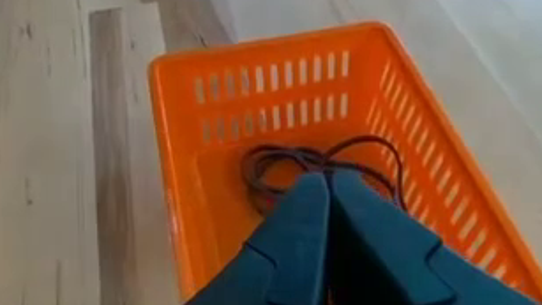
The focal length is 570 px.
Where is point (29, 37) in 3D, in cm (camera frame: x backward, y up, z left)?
(-34.7, 7.0, 14.8)

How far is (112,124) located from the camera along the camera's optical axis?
303 mm

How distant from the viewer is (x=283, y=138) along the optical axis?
289 millimetres

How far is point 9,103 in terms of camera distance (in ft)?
1.026

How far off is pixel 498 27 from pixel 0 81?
299mm

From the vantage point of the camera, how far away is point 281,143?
0.287 meters

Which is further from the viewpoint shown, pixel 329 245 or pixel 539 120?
pixel 539 120

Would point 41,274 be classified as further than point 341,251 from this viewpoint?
Yes

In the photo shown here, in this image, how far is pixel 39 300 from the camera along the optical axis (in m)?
0.243

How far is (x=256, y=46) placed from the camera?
25.5 cm

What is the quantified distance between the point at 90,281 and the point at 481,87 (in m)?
0.225

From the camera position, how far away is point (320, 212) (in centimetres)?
8.5

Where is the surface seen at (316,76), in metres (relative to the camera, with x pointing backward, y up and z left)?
(-0.274, 0.037, -0.022)

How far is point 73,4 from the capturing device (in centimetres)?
36.9

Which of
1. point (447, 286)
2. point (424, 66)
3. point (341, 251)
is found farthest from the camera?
point (424, 66)

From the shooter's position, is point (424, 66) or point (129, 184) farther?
point (424, 66)

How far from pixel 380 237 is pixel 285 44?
0.191 meters

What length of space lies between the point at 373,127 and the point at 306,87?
0.040m

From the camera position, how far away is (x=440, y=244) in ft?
0.246

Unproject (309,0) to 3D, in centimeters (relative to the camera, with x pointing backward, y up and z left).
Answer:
(-36.8, 9.9, -2.6)

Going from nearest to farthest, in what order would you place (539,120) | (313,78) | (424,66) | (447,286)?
(447,286) → (313,78) → (539,120) → (424,66)

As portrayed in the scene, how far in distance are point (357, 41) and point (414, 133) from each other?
5.2 centimetres

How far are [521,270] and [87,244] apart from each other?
0.177 meters
